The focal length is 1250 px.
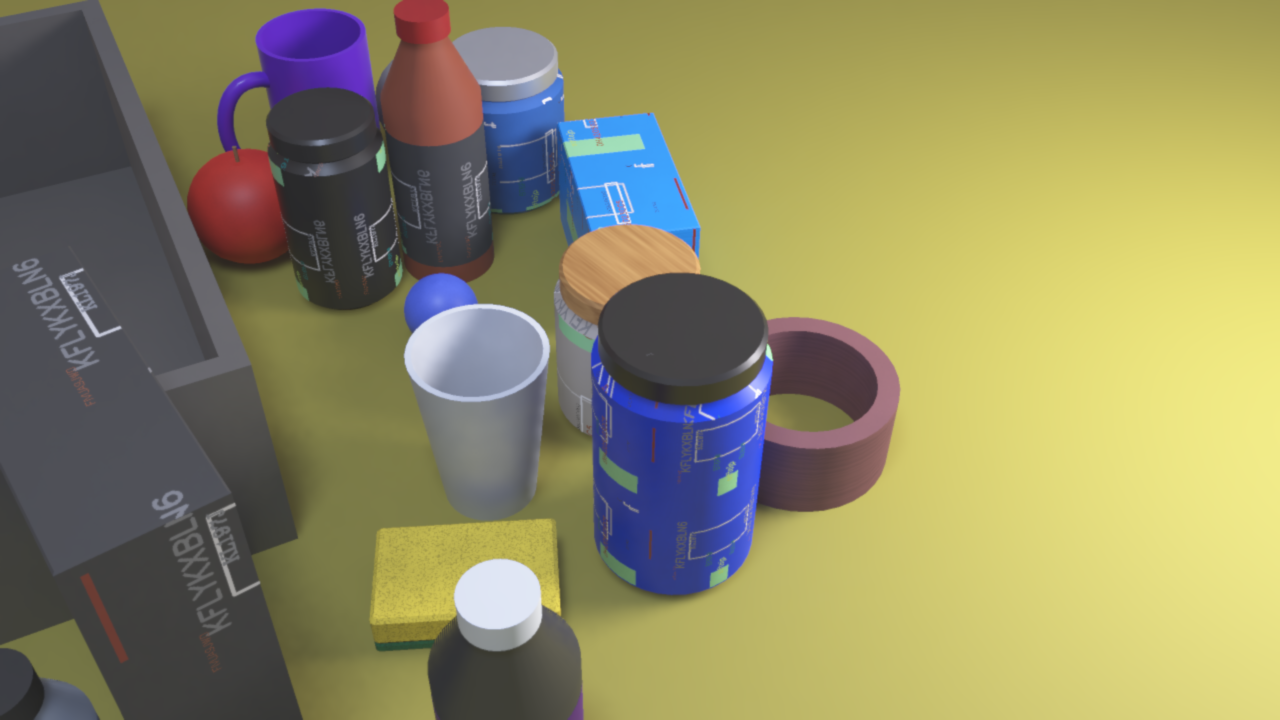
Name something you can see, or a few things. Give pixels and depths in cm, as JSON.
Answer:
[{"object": "sponge", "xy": [436, 568], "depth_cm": 58.7}, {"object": "jar", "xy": [678, 430], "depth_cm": 52.3}]

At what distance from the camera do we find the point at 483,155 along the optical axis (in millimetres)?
738

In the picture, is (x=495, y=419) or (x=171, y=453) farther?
(x=495, y=419)

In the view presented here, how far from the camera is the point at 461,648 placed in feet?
1.461

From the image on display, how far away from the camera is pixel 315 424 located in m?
0.688

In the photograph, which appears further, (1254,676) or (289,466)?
(289,466)

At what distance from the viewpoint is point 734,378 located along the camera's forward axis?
51.5 centimetres

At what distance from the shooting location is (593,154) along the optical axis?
752mm

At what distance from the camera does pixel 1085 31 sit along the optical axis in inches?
40.47

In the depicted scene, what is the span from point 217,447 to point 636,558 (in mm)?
199

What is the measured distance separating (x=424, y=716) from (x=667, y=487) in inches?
5.89

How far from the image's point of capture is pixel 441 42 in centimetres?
68.6

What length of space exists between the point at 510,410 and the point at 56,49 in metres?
0.434

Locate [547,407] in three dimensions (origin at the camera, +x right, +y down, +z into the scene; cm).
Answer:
(-5.2, 2.7, 70.0)

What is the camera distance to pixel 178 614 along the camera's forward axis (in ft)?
1.312

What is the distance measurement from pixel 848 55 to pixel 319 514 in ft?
1.903

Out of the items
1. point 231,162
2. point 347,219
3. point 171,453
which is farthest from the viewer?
point 231,162

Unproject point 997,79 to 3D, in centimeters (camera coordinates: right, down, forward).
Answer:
(27.7, -21.8, 97.0)
